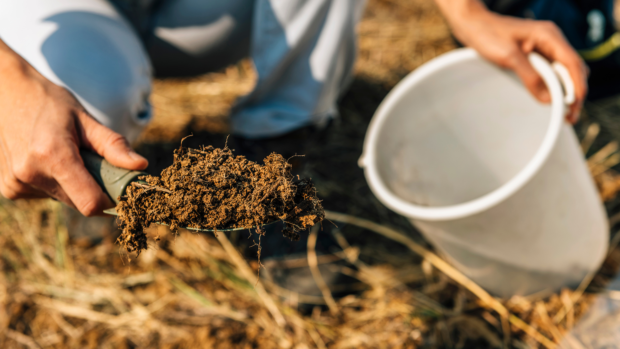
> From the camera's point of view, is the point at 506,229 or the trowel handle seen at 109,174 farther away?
The point at 506,229
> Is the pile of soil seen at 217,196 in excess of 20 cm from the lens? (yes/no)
Yes
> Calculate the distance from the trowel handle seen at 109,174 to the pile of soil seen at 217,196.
Approx. 9.3 cm
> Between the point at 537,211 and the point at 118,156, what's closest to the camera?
The point at 118,156
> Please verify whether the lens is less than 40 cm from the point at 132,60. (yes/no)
No
